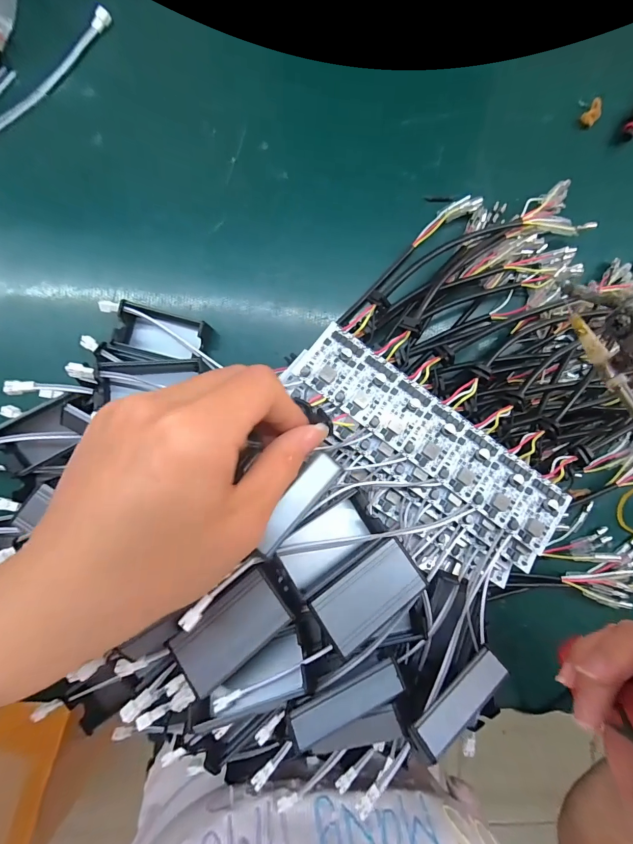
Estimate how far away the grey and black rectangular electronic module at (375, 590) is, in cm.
17.6
